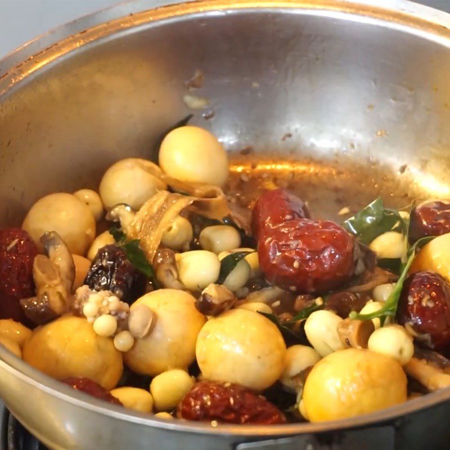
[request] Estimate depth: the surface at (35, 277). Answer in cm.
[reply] 35.4 centimetres
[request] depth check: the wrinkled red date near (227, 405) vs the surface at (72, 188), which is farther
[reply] the surface at (72, 188)
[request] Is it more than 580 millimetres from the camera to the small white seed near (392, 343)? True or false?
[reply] false
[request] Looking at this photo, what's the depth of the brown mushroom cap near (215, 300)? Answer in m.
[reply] 0.331 metres
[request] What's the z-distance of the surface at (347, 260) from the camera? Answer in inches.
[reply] 14.0 inches
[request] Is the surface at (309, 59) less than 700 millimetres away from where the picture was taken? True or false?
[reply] true
